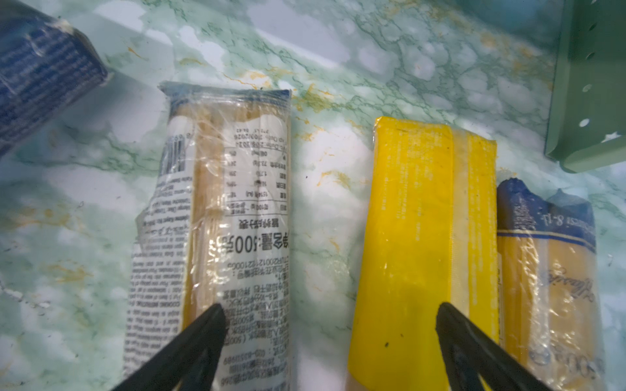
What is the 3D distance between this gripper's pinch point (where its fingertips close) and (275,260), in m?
0.04

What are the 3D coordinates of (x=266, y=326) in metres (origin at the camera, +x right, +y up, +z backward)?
(-0.031, -0.062, -0.105)

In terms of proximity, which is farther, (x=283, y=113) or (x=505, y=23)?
(x=505, y=23)

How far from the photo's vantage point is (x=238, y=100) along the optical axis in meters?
0.12

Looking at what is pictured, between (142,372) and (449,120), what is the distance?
8.03 inches

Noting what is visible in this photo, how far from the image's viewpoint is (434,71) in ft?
0.58

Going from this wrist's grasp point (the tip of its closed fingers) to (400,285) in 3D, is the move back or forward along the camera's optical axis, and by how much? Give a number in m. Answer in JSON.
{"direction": "forward", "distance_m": 0.019}

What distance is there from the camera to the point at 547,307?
117mm

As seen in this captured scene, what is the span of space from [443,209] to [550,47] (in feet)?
0.66

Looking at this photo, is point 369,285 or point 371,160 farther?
point 371,160

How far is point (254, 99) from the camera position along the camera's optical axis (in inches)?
4.94

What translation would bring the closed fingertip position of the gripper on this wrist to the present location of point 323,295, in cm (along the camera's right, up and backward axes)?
(-0.3, -1.2, -4.2)

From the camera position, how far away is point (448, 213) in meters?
0.12

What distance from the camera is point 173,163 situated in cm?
11.3

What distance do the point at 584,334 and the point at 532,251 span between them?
0.05 m

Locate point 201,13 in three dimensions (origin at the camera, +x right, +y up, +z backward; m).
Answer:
(-0.098, 0.125, -0.165)

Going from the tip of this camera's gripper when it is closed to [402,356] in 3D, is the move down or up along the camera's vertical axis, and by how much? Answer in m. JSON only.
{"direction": "down", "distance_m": 0.026}

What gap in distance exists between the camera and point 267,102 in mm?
127

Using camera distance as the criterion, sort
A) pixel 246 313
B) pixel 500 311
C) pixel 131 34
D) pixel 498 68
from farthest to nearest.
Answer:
pixel 498 68, pixel 131 34, pixel 500 311, pixel 246 313

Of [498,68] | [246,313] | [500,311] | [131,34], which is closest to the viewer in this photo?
[246,313]

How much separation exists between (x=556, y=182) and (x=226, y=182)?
0.772ft

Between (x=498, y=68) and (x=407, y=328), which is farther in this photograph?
(x=498, y=68)

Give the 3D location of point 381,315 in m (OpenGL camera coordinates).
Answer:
(0.026, -0.060, -0.111)

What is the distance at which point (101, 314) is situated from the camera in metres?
0.12

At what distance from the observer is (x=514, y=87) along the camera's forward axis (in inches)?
7.20

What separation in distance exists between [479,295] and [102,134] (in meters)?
0.24

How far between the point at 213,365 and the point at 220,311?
1.8cm
